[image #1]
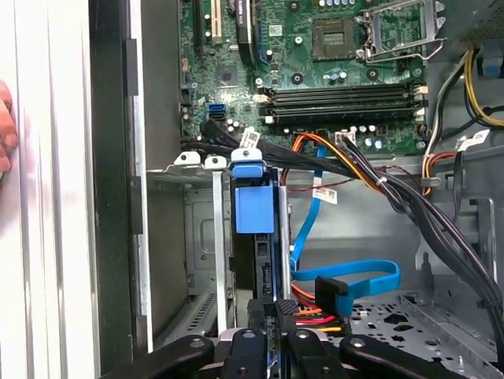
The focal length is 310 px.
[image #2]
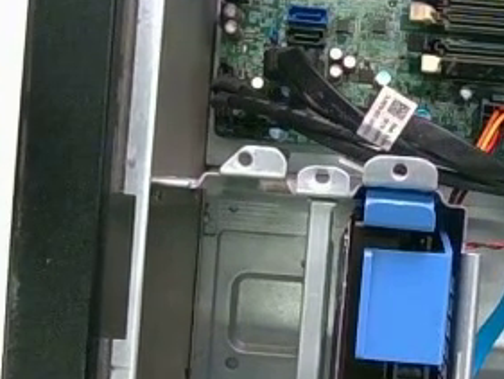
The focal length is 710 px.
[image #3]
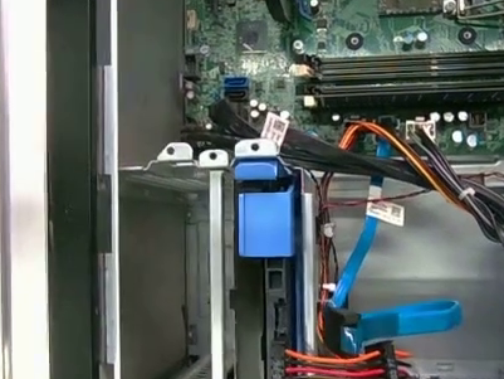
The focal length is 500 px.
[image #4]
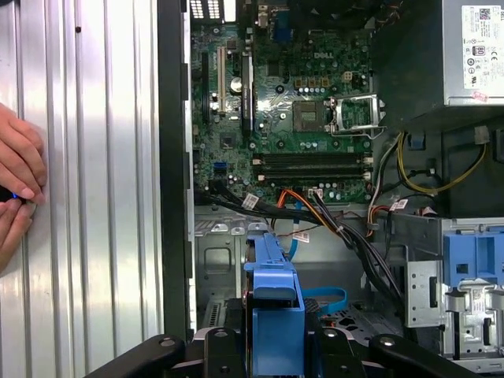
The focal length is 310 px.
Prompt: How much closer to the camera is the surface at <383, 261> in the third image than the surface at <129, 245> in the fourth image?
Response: 8.2 cm

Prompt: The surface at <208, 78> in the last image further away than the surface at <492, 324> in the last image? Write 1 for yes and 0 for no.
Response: 1

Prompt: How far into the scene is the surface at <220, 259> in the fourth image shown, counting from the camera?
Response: 43.5 cm

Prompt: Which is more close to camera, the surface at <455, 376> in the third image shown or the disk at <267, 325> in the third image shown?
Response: the disk at <267, 325> in the third image shown

